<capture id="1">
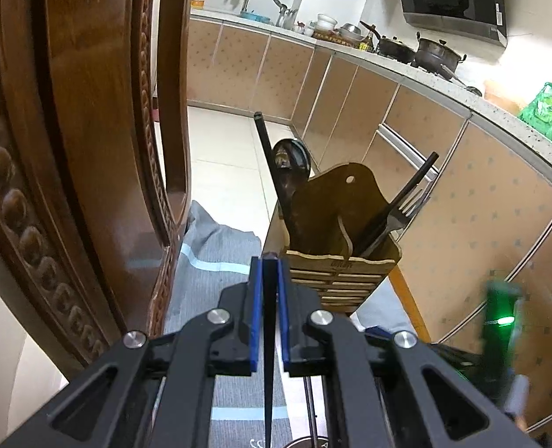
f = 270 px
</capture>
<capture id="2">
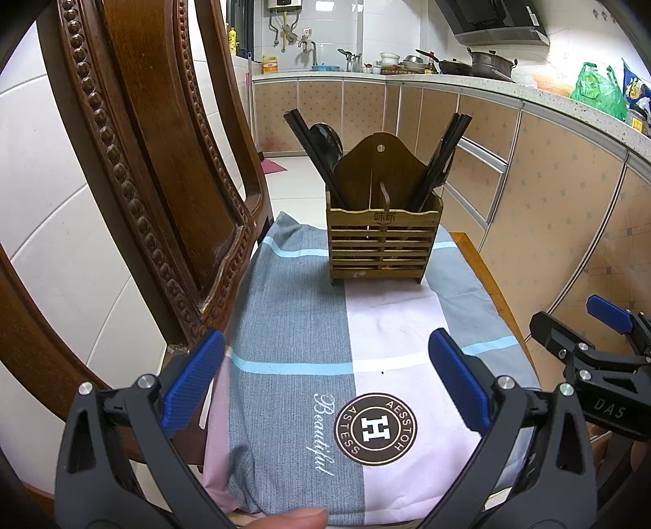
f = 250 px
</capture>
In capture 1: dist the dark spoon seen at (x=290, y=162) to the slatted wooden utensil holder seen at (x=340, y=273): 132 mm
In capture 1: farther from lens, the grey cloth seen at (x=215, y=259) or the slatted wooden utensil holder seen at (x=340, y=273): the grey cloth
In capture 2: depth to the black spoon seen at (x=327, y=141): 273 mm
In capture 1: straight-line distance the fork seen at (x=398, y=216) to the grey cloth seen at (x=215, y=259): 256 mm
